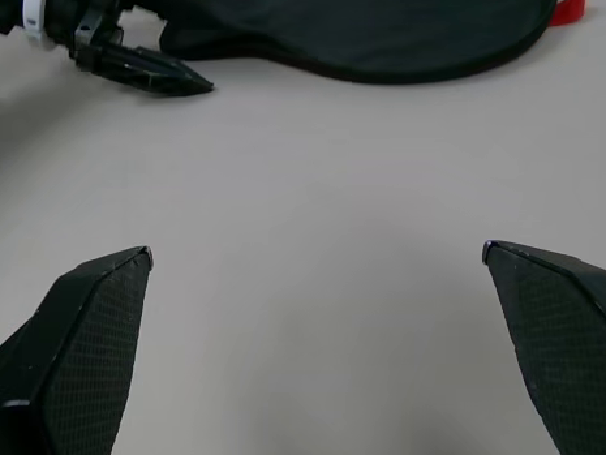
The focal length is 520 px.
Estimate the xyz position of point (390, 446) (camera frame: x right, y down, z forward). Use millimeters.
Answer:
(27, 68, 163)

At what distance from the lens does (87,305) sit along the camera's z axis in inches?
2.80

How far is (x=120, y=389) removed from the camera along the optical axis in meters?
0.083

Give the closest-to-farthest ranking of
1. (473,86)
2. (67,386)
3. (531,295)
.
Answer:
(67,386)
(531,295)
(473,86)

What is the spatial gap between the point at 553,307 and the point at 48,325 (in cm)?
7.6

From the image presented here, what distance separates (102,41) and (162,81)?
4.7 centimetres

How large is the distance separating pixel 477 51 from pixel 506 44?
16 mm

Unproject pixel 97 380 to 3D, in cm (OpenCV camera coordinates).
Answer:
(-3.0, 2.2, 7.2)

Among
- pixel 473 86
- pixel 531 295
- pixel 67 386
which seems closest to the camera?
pixel 67 386

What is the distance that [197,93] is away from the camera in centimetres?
33.5

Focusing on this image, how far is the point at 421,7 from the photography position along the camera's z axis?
359 mm

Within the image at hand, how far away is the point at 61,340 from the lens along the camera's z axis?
6.4 centimetres

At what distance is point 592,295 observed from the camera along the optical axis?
0.076 metres

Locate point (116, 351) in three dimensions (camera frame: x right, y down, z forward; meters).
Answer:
(-0.030, 0.020, 0.081)

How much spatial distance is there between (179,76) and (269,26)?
8.3 centimetres

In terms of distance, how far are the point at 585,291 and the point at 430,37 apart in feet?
0.939

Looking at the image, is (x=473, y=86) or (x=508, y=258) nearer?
(x=508, y=258)

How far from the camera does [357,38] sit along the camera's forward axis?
341 mm

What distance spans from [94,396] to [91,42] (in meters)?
0.304

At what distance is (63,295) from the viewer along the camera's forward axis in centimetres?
7.3

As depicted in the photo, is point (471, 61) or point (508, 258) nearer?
point (508, 258)

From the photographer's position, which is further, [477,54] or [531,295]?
[477,54]

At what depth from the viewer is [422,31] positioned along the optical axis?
0.336 meters
